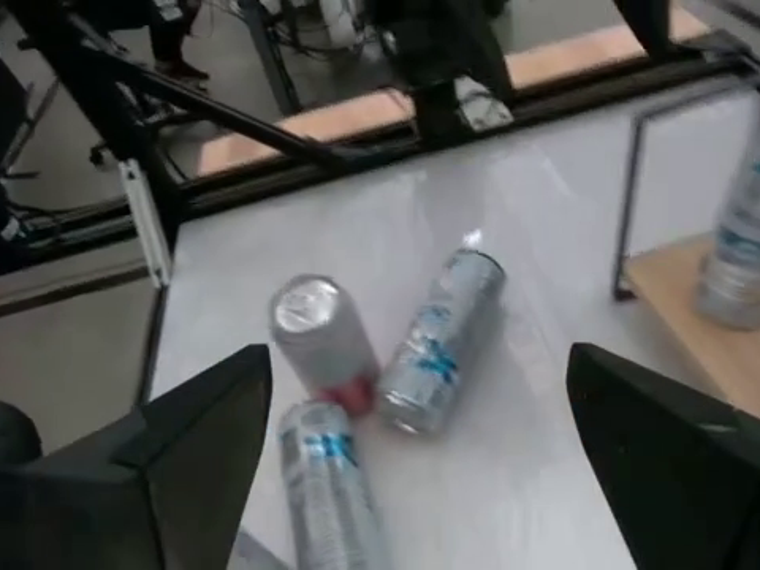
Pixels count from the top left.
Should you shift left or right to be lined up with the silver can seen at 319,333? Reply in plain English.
From what I can see, left.
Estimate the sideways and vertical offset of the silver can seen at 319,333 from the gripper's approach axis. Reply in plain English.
Move 5.1 centimeters left and 10.1 centimeters down.
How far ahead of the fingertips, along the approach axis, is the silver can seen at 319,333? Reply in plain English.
Around 22.8 centimeters forward.
